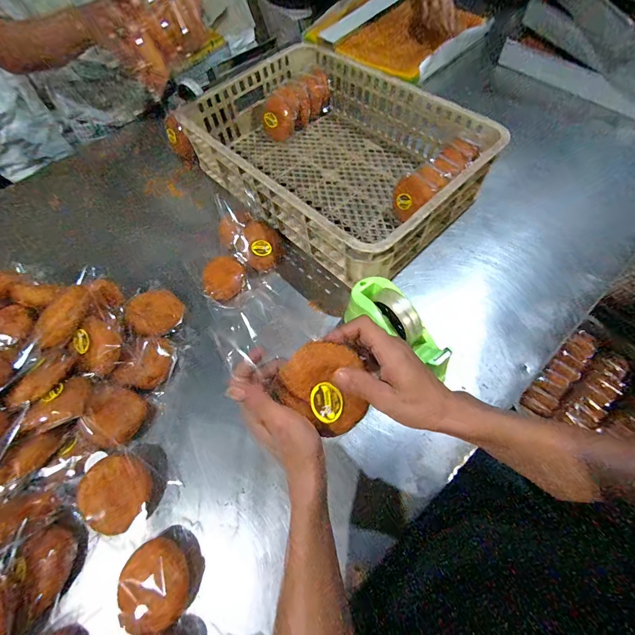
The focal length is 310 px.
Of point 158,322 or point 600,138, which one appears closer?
point 158,322

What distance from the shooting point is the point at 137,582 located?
0.40m

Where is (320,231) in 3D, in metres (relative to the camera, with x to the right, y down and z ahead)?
(0.005, -0.153, 0.557)

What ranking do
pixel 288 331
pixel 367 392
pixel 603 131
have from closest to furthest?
pixel 367 392
pixel 288 331
pixel 603 131

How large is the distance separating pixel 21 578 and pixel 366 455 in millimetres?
478

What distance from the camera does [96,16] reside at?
0.75 m

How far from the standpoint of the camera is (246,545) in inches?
17.62

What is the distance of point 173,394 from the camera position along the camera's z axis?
0.55 meters

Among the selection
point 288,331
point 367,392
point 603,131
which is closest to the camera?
point 367,392

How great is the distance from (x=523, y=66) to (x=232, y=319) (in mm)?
1089

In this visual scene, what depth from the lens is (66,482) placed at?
18.43 inches

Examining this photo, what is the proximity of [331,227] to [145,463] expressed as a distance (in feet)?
1.56

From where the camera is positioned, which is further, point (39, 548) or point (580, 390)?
point (580, 390)

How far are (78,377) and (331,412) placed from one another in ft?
1.40

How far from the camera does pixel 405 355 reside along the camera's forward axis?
289 millimetres

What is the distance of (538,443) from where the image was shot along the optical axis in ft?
0.94

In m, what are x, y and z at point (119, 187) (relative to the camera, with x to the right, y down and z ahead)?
(-0.485, -0.320, 0.769)

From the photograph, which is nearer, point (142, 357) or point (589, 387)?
point (142, 357)

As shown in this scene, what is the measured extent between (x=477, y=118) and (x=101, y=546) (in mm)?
977

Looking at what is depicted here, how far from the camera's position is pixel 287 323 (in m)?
0.65

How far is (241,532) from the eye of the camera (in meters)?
0.45

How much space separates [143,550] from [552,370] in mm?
1095

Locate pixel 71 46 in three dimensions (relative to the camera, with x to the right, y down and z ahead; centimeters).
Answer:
(-59.5, -65.5, 75.8)
